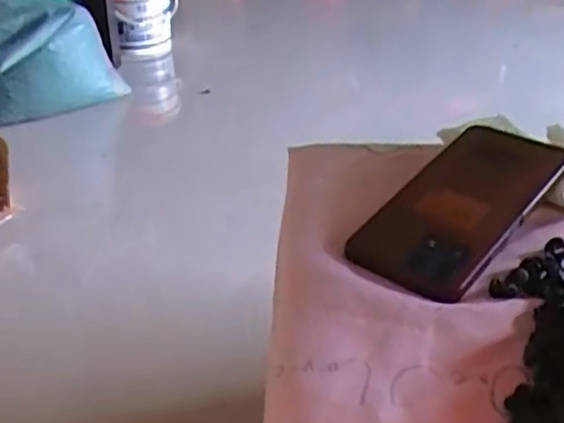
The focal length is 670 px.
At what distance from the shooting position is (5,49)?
3.259 ft

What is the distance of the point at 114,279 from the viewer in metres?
1.33

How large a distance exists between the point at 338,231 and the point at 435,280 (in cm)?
6.5

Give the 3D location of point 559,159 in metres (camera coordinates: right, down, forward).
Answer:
(0.182, -0.034, 0.445)

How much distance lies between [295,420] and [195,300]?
110.9 cm

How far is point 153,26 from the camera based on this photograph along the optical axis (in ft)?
3.92

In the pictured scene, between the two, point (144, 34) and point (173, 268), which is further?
point (173, 268)

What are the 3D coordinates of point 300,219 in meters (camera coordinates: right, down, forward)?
(0.011, 0.005, 0.413)

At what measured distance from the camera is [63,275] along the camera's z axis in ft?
4.24

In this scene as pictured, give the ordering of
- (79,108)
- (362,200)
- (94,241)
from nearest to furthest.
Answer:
1. (362,200)
2. (79,108)
3. (94,241)

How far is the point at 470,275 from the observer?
369 millimetres

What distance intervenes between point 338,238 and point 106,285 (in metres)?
1.05

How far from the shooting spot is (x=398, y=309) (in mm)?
352

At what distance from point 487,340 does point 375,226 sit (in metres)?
0.10

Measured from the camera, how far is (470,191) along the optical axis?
412 millimetres

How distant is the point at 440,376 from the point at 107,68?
91.1cm

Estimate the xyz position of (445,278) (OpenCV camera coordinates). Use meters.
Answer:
(0.088, 0.036, 0.364)

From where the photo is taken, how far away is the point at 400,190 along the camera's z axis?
434 mm

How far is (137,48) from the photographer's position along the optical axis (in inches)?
50.12

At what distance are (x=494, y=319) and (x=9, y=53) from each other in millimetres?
867

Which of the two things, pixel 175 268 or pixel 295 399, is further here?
pixel 175 268

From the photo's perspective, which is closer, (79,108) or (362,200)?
(362,200)

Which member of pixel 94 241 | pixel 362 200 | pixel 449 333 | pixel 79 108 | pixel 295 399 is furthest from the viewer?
pixel 94 241
